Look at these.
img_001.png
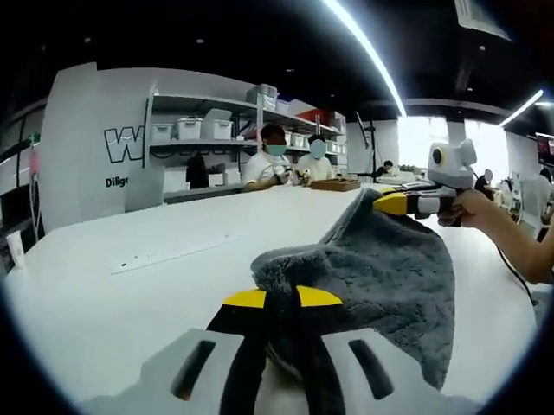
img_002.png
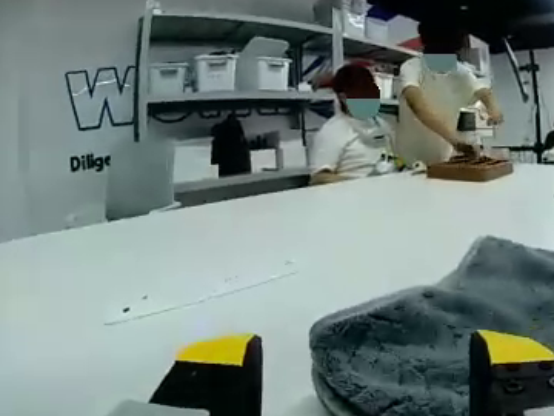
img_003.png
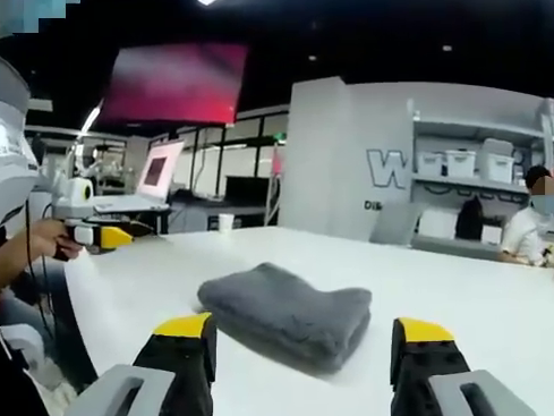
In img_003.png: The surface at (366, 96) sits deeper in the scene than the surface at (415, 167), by 64.6 cm.
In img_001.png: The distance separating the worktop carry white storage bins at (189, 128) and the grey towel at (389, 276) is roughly 210.2 cm.
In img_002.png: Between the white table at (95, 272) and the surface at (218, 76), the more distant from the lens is the surface at (218, 76).
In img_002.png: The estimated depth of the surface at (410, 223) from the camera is 59.6 cm.
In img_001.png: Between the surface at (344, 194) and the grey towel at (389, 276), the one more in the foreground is the grey towel at (389, 276).
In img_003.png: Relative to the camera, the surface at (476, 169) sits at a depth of 164.4 cm.
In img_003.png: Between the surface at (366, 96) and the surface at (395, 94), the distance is 37.8 cm.
